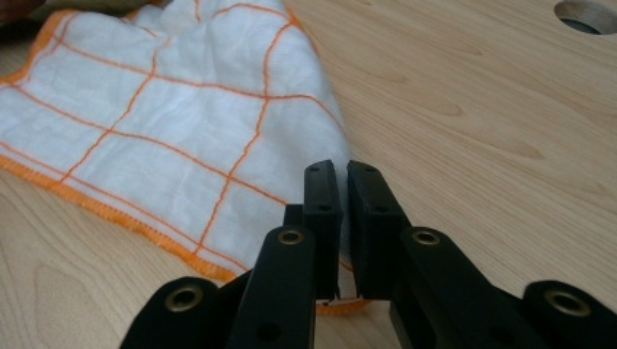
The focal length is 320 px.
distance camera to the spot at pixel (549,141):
0.185 metres
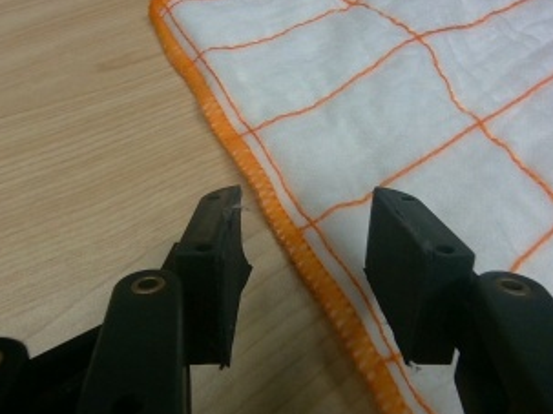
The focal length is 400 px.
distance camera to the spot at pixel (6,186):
0.136 metres
